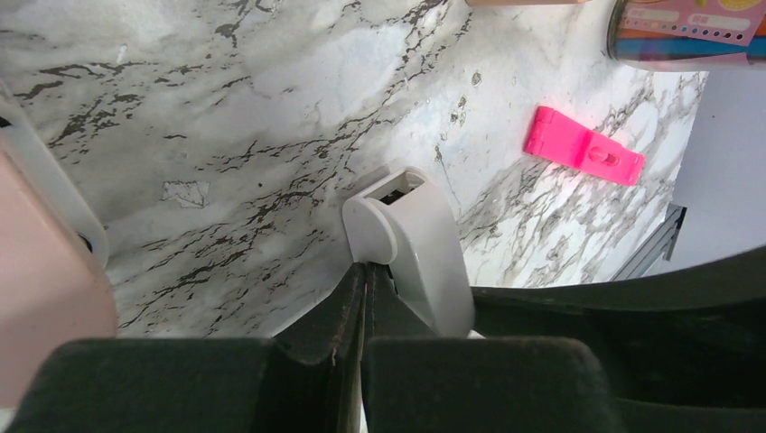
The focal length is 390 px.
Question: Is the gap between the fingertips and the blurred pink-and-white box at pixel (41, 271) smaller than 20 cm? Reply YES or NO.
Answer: YES

